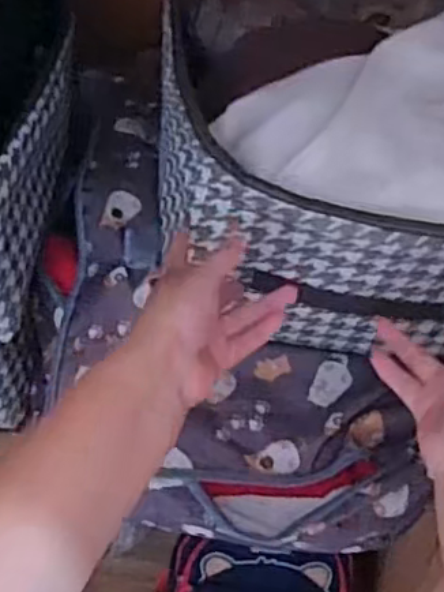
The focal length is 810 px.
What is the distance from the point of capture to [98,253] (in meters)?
0.75

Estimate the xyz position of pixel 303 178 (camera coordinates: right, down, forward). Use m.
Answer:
(0.058, -0.084, 0.587)

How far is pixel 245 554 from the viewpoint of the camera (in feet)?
4.00

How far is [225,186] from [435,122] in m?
0.17

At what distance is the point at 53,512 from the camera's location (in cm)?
41.5

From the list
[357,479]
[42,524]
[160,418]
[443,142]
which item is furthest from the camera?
[357,479]

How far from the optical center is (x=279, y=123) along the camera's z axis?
0.61m

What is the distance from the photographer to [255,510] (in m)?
0.65

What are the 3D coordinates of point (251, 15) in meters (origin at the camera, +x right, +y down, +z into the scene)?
(0.027, -0.249, 0.748)

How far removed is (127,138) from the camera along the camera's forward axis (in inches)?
33.33

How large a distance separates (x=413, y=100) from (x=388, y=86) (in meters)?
0.02

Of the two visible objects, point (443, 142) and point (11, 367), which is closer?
point (443, 142)

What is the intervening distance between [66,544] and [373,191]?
0.32 m

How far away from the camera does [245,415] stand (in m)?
0.69

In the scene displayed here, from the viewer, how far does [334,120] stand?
0.61 meters

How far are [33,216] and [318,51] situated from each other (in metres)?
0.29

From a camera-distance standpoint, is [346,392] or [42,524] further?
[346,392]

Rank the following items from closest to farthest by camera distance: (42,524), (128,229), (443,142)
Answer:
(42,524) < (443,142) < (128,229)

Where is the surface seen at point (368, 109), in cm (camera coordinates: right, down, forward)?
(10.9, -13.7, 61.1)

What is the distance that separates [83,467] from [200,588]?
0.86 m

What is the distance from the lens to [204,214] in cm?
60.0

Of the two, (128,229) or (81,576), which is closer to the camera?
(81,576)

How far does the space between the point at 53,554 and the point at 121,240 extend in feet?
1.25
